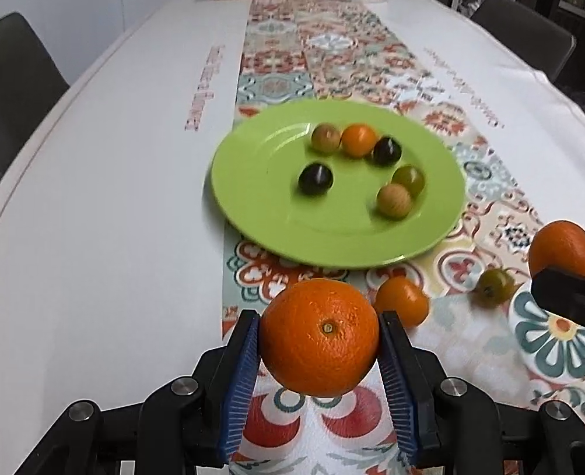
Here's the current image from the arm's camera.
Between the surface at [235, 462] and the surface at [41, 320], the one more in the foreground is the surface at [235, 462].
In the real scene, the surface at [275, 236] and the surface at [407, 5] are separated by 90.8 cm, point to point.
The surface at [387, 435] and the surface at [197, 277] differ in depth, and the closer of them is the surface at [387, 435].
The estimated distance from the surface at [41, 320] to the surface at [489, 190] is 40.3 cm.
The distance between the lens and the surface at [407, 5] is 80.4 cm.
